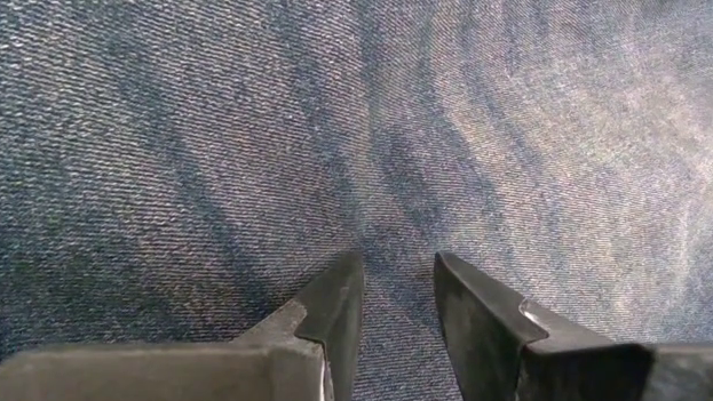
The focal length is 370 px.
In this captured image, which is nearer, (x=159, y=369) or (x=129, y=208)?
(x=159, y=369)

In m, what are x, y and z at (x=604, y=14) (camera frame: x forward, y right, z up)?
(0.168, 0.114, 0.086)

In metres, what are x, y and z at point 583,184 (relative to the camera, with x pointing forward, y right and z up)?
(0.157, 0.097, 0.007)

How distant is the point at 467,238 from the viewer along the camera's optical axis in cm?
13.0

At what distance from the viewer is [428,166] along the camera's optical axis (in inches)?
4.91

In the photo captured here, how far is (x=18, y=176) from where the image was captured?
0.081 metres

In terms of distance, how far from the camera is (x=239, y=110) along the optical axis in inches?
3.94

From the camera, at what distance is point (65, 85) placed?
0.085 metres

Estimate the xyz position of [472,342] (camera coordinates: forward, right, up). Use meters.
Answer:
(0.077, 0.024, -0.030)

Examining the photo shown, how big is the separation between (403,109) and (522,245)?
0.230ft

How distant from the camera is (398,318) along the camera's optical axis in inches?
4.59

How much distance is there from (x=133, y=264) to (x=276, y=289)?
3.5 cm

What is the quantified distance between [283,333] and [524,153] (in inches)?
4.74

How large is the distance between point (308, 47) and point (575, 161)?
0.394 feet

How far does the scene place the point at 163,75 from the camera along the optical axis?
0.093 meters

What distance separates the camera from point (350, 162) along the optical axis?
0.113 m

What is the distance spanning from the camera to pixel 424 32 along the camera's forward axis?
127mm

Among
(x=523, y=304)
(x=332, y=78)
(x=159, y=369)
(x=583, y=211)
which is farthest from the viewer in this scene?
(x=583, y=211)

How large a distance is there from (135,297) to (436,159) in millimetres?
96

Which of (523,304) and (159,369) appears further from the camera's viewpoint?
(523,304)

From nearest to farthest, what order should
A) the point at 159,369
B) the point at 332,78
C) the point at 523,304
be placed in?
the point at 159,369, the point at 523,304, the point at 332,78

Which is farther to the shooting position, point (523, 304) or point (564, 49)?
point (564, 49)

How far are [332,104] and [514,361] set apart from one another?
82 mm
